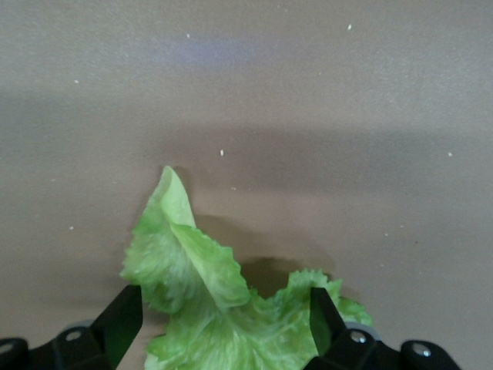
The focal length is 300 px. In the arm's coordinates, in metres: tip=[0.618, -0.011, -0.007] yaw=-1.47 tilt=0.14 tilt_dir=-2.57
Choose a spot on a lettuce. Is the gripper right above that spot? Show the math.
Lettuce: at (207, 301)
Spot straight below the gripper: (228, 294)
Offset right in the image: about -0.010 m
Offset up in the image: about 0.006 m, after correcting for the viewing angle (in raw pixels, the point is below the landing spot)
Image right, in the arm's axes = (cos(yaw), sin(yaw)) = (cos(-1.47), sin(-1.47)) = (0.101, -0.995)
Image up, in the arm's axes = (-sin(yaw), cos(yaw)) = (0.995, 0.101)
Move = offset right * image right + offset up * image up = -0.010 * (0.101, -0.995) + 0.006 * (0.995, 0.101) = (0.005, 0.011) m
Target = tip + move = (0.618, -0.011) + (0.005, 0.011) = (0.623, 0.000) m
Distance to move = sqrt(0.005^2 + 0.011^2) = 0.012 m
Lined up (within 0.02 m)? 0.012 < 0.02, so yes
